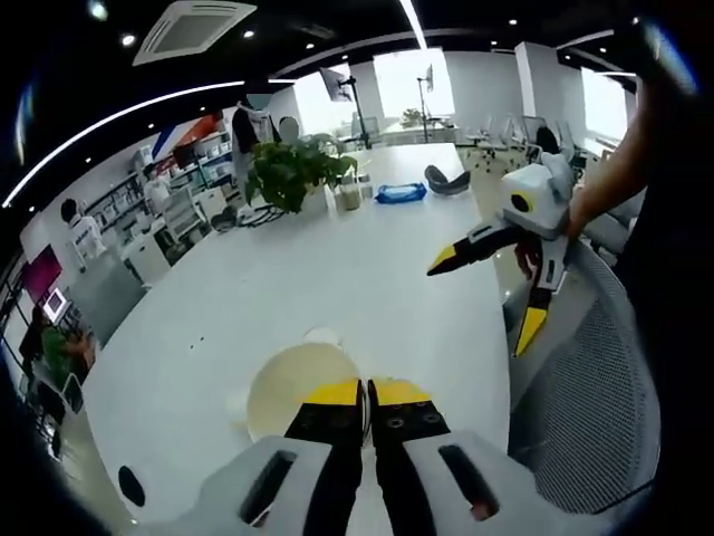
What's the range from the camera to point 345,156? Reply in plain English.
Point 345,156 appears at a camera distance of 76.1 centimeters.
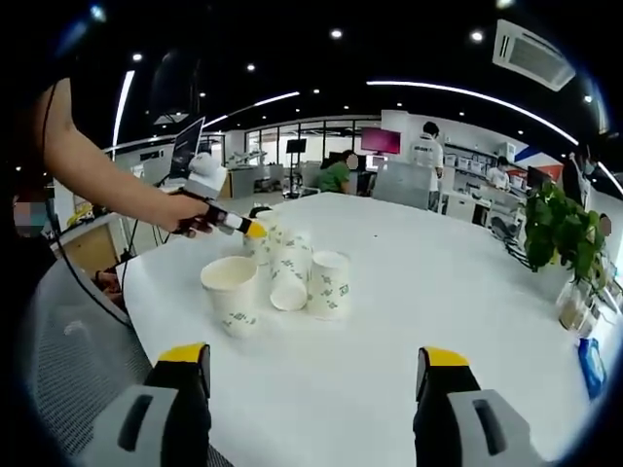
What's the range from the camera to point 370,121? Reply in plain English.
Point 370,121 appears at a camera distance of 456.2 centimeters.
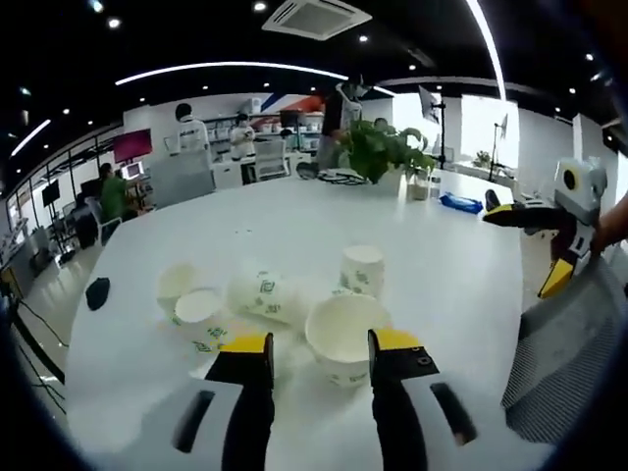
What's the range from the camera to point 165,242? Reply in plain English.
Point 165,242 appears at a camera distance of 47.7 centimeters.
